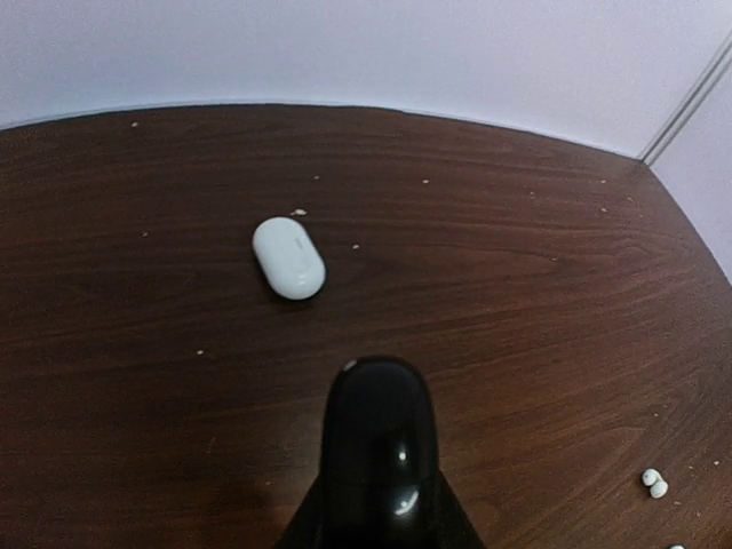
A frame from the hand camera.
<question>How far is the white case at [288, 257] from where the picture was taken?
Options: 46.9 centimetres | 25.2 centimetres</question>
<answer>25.2 centimetres</answer>
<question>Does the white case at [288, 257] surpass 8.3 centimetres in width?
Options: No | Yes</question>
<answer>No</answer>
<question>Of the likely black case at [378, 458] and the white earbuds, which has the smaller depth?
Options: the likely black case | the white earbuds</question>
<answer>the likely black case</answer>
